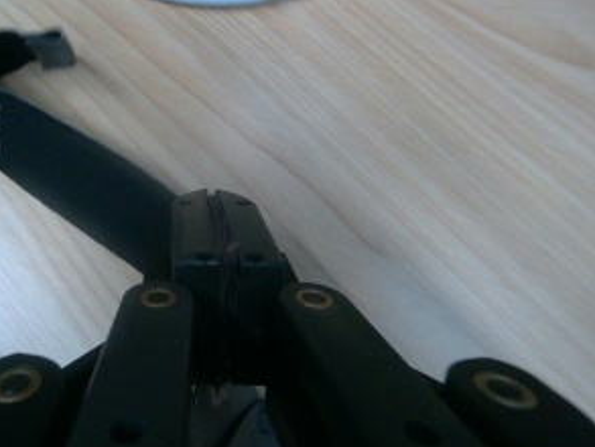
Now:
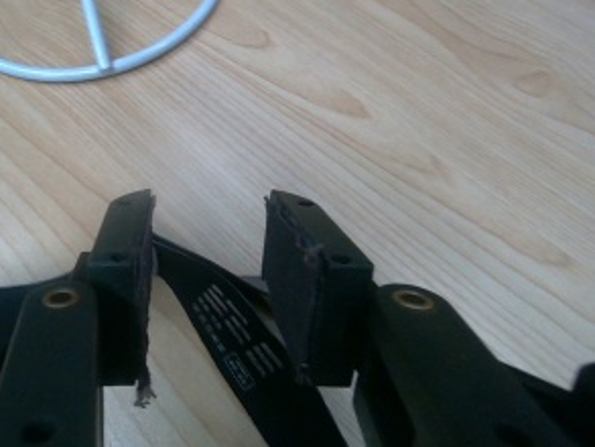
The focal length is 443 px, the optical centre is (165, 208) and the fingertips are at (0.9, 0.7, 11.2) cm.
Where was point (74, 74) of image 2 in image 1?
out of view
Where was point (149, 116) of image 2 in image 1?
[321, 56]
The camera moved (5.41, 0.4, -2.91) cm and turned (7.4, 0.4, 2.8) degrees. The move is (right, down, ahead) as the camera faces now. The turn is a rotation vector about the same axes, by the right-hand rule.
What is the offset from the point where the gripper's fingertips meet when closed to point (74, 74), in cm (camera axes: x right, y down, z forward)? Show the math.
Match in image 1: out of view, so can't triangulate
Estimated depth ~ 18.0 cm
Right of the camera = (x - centre x) * depth / focal length = (74 - 165) * 18.0 / 443 = -3.7 cm
Down from the camera = (y - centre y) * depth / focal length = (74 - 208) * 18.0 / 443 = -5.4 cm
From the fingertips = (right, down, depth) - fingertips = (-3.7, -5.4, 18.0) - (0.9, 0.7, 11.2) = (-4.6, -6.1, 6.8) cm
Between the fingers? no
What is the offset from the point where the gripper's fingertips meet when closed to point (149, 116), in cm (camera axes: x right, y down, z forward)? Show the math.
Match in image 1: (321, 56)
Lens distortion: small
With the camera's turn undone = (321, 56) rotated by (-7.4, -0.4, -2.8) degrees = (306, 111)
Parallax in x = 306 - 149 = 157 px
Pixels from centre = 306 - 165 = 141 px
Depth = (focal length * move right - pixels from centre * move ahead) / parallax = (443 * 5.41 - 141 * (-2.91)) / 157 = (2396.63 - (-410.31)) / 157 = 2806.94 / 157 = 17.9 cm
Right of the camera = (x - centre x) * depth / focal length = (149 - 165) * 17.9 / 443 = -0.6 cm
Down from the camera = (y - centre y) * depth / focal length = (116 - 208) * 17.9 / 443 = -3.7 cm
From the fingertips = (right, down, depth) - fingertips = (-0.6, -3.7, 17.9) - (0.9, 0.7, 11.2) = (-1.5, -4.4, 6.7) cm
Between the fingers? no
